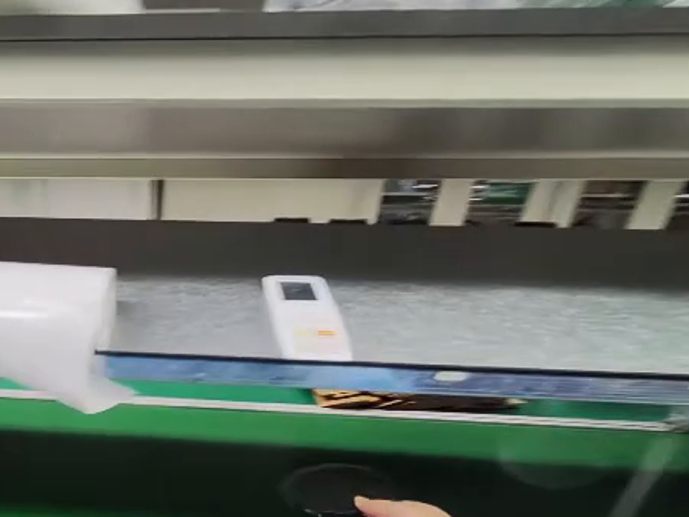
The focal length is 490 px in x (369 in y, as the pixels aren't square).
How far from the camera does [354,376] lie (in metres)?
0.374

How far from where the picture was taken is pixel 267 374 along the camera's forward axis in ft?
1.159

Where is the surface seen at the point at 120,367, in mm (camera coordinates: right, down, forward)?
(-150, 96, 317)

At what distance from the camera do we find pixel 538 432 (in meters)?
1.044

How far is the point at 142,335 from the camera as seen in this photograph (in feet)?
1.232

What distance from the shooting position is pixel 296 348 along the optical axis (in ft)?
1.222

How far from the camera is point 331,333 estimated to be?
397 mm

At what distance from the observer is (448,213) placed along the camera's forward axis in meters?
2.835

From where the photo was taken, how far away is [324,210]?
8.909 feet

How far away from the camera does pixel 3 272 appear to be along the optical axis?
311 mm
